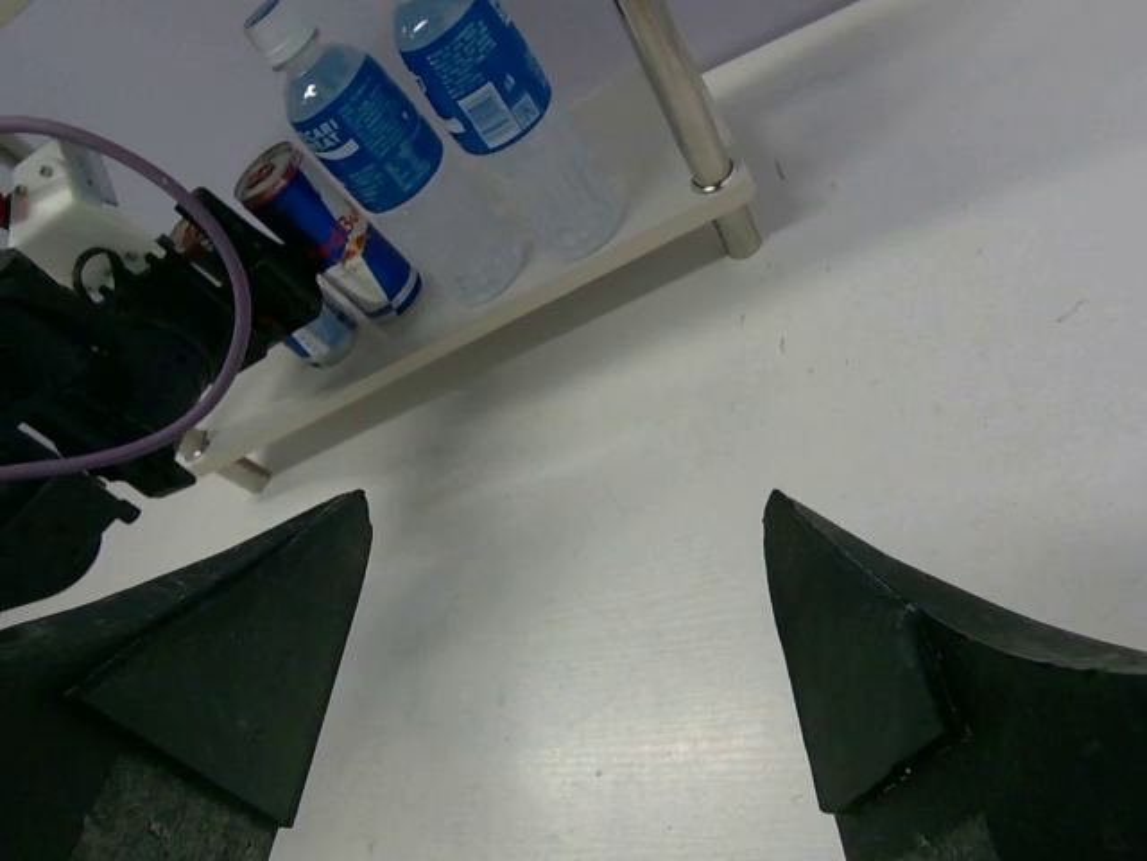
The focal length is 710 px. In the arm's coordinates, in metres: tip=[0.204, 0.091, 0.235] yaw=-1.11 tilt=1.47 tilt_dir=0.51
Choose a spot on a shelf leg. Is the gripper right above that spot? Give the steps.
Shelf leg: pixel (683, 94)
Spot straight below the gripper: (817, 716)
Gap right in the image ≈ 0.006 m, after correcting for the viewing angle (in raw pixels, the point is left of the landing spot)
Gap up in the image ≈ 0.309 m
Image right, in the arm's axes = (cos(yaw), sin(yaw)) = (cos(-1.11), sin(-1.11)) = (0.445, -0.896)
Image up, in the arm's axes = (-sin(yaw), cos(yaw)) = (0.896, 0.445)
Move = gap right × image right + gap up × image up = 0.006 × (0.445, -0.896) + 0.309 × (0.896, 0.445) = (0.280, 0.132) m
New position = tip + move = (0.204, 0.091) + (0.280, 0.132) = (0.484, 0.223) m
Length of the move = √(0.280² + 0.132²) = 0.310 m
Lined up (within 0.02 m)? 0.310 ≥ 0.02, so no
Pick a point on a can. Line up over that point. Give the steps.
Can: pixel (280, 189)
Spot straight below the gripper: (817, 716)
Gap right in the image ≈ -0.239 m
Gap up in the image ≈ 0.297 m
Image right, in the arm's axes = (cos(yaw), sin(yaw)) = (cos(-1.11), sin(-1.11)) = (0.445, -0.896)
Image up, in the arm's axes = (-sin(yaw), cos(yaw)) = (0.896, 0.445)
Move = gap right × image right + gap up × image up = -0.239 × (0.445, -0.896) + 0.297 × (0.896, 0.445) = (0.160, 0.346) m
New position = tip + move = (0.204, 0.091) + (0.160, 0.346) = (0.364, 0.437) m
Length of the move = √(0.160² + 0.346²) = 0.381 m
Already lined up (within 0.02 m)? 0.381 ≥ 0.02, so no
